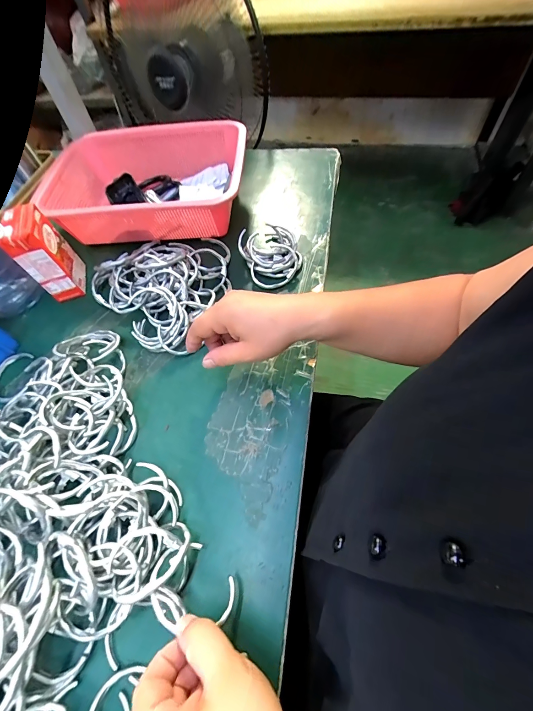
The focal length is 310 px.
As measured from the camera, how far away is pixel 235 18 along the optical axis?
0.527m

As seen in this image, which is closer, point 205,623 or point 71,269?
point 205,623

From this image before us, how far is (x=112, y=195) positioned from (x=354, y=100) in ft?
4.873

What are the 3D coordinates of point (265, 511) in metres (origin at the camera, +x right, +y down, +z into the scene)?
(-0.001, 0.143, 0.287)

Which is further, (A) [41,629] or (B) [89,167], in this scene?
(B) [89,167]

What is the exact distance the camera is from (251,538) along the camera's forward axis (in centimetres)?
27.7

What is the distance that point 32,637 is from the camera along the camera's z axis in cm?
21.4

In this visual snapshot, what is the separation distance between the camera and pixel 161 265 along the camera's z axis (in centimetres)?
39.5

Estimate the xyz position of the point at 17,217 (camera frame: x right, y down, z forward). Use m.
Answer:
(-0.300, -0.166, 0.375)

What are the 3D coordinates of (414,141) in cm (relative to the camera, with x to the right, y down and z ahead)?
(89.5, -129.5, 188.9)

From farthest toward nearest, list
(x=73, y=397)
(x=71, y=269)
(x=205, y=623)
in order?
1. (x=71, y=269)
2. (x=73, y=397)
3. (x=205, y=623)

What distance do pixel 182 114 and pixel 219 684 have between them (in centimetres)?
84.2

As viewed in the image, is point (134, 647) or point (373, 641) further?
point (134, 647)

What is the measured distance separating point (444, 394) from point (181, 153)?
549mm

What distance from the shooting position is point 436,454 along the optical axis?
6.67 inches

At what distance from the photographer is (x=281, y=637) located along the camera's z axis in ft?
0.785

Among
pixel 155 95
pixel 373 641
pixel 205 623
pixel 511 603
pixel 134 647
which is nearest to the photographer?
pixel 511 603

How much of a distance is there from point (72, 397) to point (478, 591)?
0.359 metres

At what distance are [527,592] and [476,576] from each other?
0.053ft

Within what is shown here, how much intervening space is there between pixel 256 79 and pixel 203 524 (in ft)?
2.389

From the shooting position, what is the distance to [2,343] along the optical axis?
389 millimetres

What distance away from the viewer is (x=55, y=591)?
23.7cm

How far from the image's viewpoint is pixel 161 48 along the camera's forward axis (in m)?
0.561
